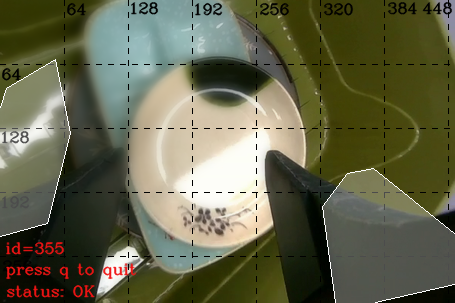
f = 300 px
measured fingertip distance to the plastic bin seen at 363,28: 25.7 cm.
